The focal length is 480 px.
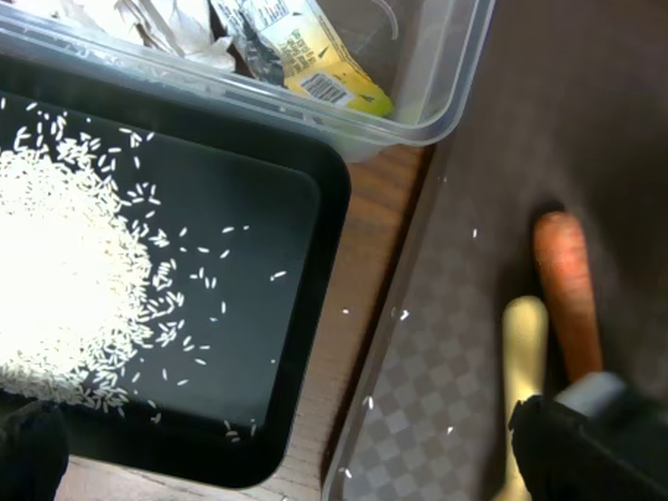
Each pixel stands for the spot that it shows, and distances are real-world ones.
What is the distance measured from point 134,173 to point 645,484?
0.267m

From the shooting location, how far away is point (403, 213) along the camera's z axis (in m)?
0.302

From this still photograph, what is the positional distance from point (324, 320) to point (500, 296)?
0.369ft

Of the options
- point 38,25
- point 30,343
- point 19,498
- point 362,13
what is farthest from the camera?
point 362,13

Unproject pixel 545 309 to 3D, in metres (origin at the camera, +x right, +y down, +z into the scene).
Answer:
(0.131, 0.037, 0.310)

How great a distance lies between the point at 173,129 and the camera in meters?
0.267

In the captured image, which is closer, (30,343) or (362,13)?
(30,343)

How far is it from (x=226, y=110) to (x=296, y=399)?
0.517 feet

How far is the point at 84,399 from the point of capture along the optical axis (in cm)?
26.0

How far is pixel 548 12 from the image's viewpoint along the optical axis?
1.055 feet

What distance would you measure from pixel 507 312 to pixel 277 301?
0.472ft

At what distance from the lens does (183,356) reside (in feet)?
0.889

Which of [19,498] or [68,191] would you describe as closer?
[19,498]

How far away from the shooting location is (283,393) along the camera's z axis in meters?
0.274

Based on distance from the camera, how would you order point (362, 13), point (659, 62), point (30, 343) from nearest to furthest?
1. point (30, 343)
2. point (362, 13)
3. point (659, 62)

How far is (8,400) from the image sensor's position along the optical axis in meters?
0.249

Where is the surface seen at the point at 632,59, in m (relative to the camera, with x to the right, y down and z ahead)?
(0.194, -0.125, 0.331)

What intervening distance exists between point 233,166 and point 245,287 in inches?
2.85

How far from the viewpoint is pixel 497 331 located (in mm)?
309

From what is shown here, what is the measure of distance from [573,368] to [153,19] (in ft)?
1.043

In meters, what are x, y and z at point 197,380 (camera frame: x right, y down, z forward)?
(-0.081, 0.076, 0.272)

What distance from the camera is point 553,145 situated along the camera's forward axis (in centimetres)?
31.9

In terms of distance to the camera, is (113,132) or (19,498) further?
(113,132)
